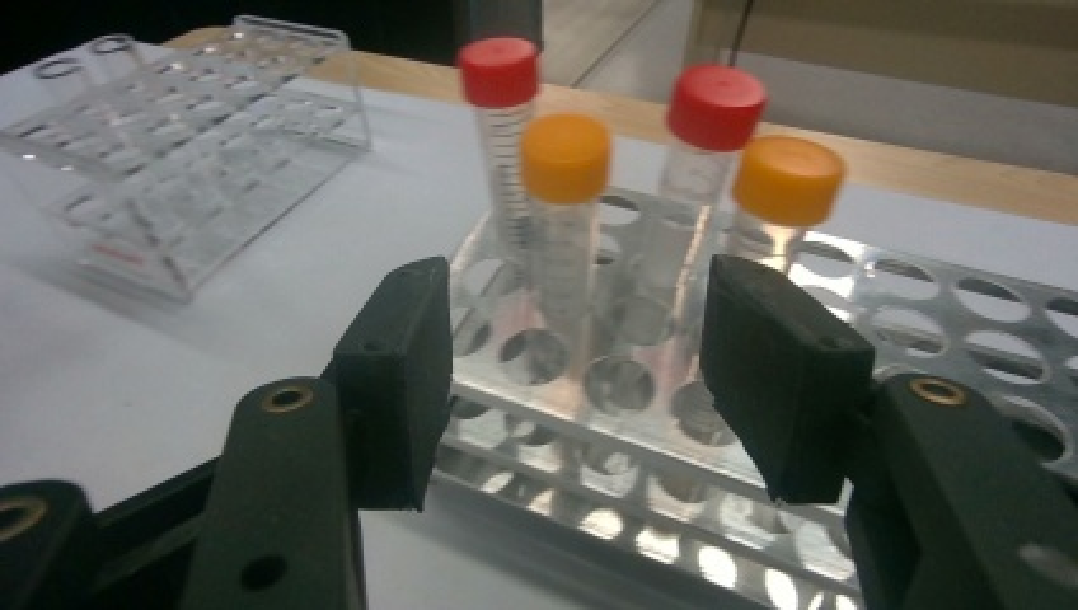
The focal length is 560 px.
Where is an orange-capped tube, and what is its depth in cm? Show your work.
Pixel: (791, 171)
Endpoints: (733, 185), (827, 216)
Size in pixels = sqrt((827 - 733)**2 + (216 - 185)**2) = 99 px
Physical size ~ 2.0 cm
Distance = focal length * physical size / size in pixels = 560 * 2.0 / 99 = 11.3 cm
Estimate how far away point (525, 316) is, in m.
0.16
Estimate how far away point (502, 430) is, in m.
0.16
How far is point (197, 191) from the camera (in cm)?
26.3
